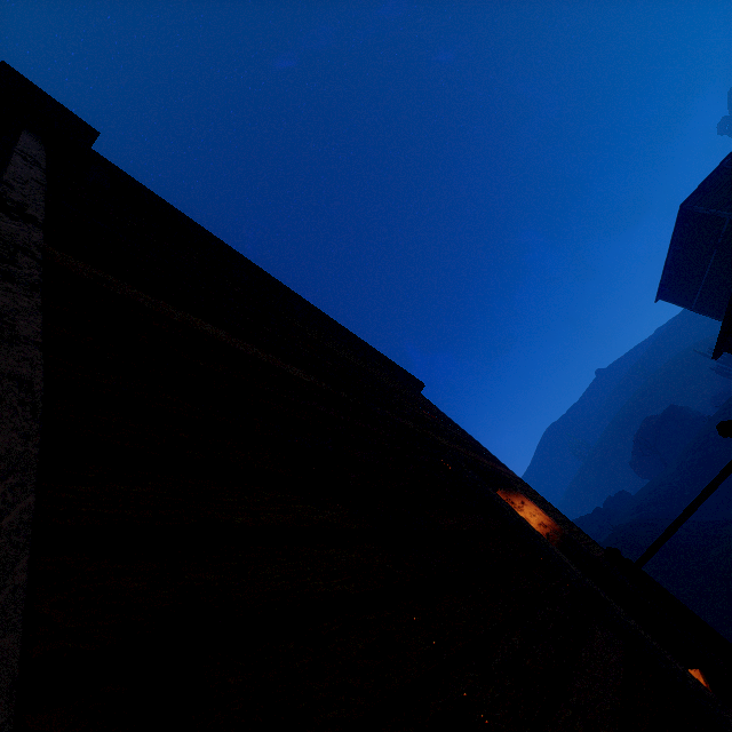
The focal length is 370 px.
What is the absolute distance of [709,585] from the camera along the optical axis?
65.8 feet

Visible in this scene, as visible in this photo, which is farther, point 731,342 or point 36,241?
point 731,342

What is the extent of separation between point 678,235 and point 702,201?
6.94ft

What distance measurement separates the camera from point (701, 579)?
20.8 m

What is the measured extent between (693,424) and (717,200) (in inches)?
1476

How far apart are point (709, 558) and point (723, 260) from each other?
57.4 feet

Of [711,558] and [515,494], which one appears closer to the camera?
[515,494]

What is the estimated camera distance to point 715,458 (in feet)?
113

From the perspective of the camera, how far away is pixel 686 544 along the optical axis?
79.9 feet

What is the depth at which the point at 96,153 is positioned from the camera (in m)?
3.79

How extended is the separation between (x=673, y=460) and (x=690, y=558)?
23.0m

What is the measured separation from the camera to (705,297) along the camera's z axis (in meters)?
23.0

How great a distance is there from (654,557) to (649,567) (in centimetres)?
128

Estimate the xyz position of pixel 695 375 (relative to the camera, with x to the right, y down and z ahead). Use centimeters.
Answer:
(5581, 164, 6191)

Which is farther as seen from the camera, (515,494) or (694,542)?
(694,542)

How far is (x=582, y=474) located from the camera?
76.8 meters

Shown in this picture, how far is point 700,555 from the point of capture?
22766mm

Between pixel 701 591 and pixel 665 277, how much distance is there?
18574 mm

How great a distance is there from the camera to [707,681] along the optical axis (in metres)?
2.81

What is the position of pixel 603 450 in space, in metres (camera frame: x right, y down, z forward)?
(46.85, 16.59, 72.25)

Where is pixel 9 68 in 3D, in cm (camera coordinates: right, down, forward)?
(-368, -307, 378)

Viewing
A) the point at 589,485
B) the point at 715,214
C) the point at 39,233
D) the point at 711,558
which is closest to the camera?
the point at 39,233

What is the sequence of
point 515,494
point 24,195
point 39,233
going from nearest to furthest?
point 39,233 < point 24,195 < point 515,494
